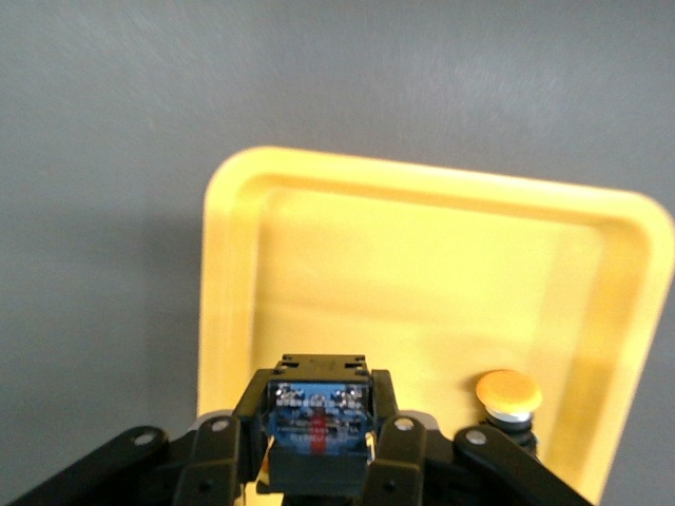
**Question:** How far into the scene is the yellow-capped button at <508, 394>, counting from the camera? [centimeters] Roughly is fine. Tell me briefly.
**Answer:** 25 centimetres or so.

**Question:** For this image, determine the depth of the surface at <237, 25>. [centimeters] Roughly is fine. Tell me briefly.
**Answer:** It's roughly 24 centimetres from the lens.

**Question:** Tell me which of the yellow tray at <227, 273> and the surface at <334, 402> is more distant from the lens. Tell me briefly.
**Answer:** That would be the yellow tray at <227, 273>.

